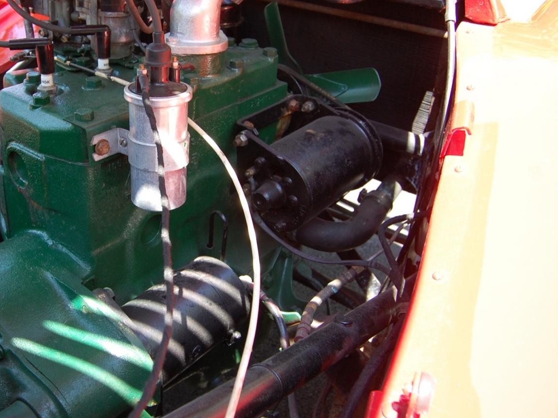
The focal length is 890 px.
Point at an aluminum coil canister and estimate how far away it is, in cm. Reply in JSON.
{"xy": [148, 150], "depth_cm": 83.4}
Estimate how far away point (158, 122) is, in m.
0.82
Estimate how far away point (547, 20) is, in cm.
99.6
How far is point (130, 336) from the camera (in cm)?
85.4
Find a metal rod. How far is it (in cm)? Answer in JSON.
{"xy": [354, 17], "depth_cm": 122.2}
